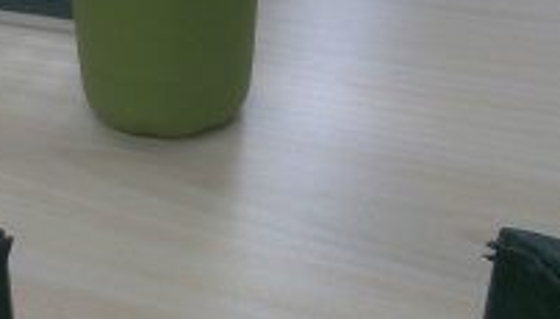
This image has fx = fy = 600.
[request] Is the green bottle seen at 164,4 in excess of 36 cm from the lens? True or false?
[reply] false
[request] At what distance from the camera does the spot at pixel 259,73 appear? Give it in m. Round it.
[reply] around 0.29 m
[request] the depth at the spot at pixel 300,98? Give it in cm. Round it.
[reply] around 27 cm
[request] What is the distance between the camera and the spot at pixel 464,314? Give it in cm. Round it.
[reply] around 18 cm
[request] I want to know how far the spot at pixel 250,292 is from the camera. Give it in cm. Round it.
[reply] around 17 cm
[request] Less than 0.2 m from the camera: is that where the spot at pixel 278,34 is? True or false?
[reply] false
